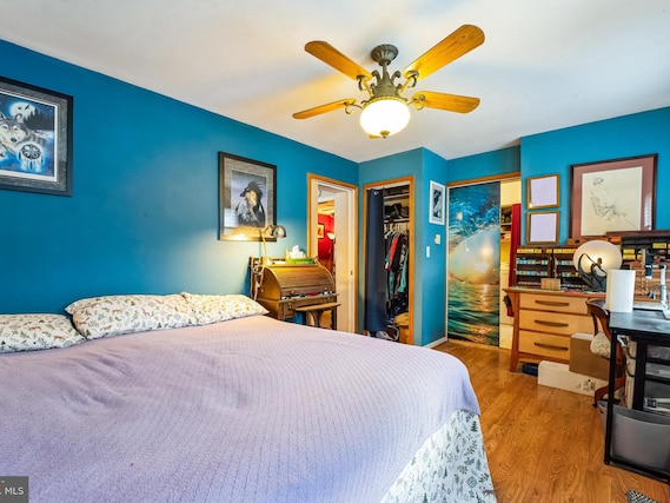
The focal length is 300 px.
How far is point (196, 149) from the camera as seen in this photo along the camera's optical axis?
2.56m

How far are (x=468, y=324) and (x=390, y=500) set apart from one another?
3.68 metres

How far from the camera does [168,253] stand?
2.38 metres

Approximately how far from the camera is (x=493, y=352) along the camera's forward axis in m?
3.78

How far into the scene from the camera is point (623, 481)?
5.19 feet

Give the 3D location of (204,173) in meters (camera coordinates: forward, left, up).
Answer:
(2.61, 1.14, 0.68)

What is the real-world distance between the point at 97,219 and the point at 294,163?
1955 millimetres

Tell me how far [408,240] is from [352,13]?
290 centimetres

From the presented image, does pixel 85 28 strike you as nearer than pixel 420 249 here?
Yes

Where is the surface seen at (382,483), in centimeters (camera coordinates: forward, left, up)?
(80, -12, -61)

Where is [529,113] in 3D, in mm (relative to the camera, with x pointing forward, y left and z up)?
(2815, -1746, 1245)

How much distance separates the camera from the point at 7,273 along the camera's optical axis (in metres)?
1.72

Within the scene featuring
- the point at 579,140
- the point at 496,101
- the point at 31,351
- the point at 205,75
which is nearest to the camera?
the point at 31,351

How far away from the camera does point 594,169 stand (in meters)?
3.01

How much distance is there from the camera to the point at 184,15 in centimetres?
161

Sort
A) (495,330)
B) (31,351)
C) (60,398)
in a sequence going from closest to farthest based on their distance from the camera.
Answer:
1. (60,398)
2. (31,351)
3. (495,330)

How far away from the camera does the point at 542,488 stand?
153 centimetres

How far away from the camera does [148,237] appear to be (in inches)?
89.7

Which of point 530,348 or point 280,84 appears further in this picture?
point 530,348

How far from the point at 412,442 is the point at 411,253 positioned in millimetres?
2935

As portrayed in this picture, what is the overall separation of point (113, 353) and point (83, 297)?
82cm

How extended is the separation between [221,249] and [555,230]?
3315 millimetres

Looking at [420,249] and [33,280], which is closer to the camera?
[33,280]
